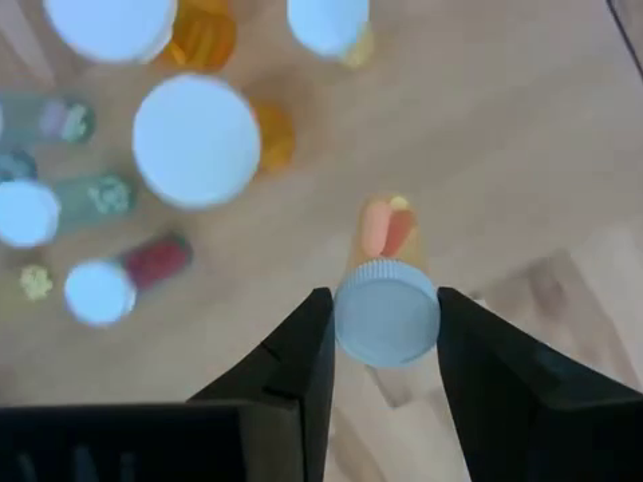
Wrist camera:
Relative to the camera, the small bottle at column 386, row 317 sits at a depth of 97 millimeters.
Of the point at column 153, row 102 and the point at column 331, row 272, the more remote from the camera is the point at column 331, row 272.
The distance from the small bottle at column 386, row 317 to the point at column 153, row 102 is 113 millimeters.
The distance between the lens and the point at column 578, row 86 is 182 millimeters.
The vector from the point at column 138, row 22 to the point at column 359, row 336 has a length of 128 millimeters.
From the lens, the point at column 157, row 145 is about 158 millimeters away.
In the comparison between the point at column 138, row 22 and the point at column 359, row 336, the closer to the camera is the point at column 359, row 336.
